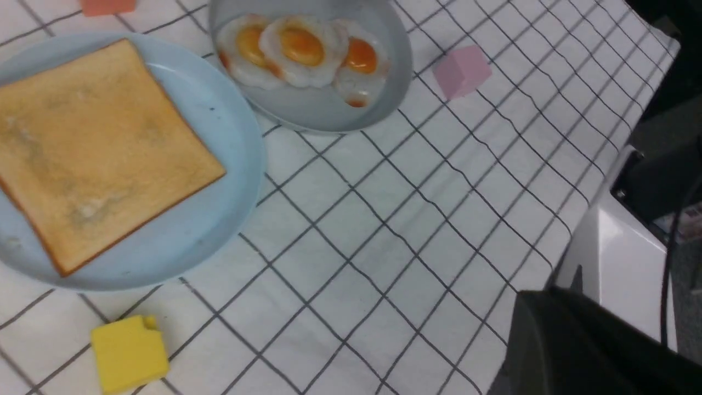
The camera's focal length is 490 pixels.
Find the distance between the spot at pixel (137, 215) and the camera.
about 31.6 cm
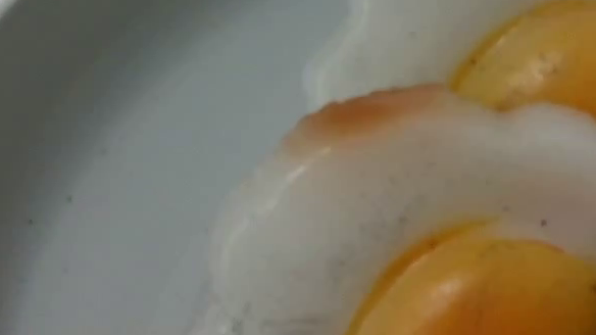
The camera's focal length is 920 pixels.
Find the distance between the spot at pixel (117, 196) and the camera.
about 14.1 cm
